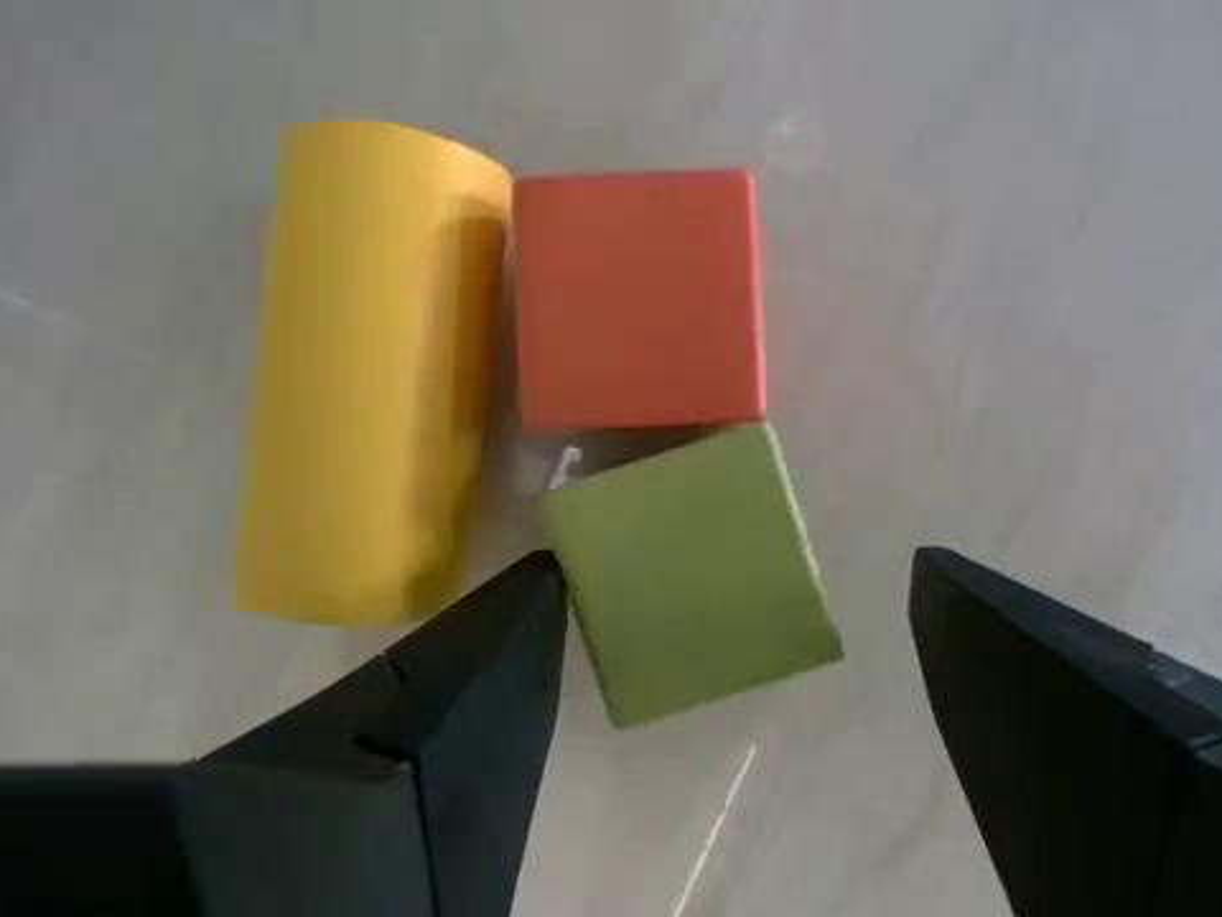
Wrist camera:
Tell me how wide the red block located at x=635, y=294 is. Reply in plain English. A gripper closing on the red block located at x=635, y=294 needs an opening of about 2.8 cm.
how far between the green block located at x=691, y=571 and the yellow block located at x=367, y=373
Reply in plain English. Going straight from the green block located at x=691, y=571 to the yellow block located at x=367, y=373 covers 4.5 cm.
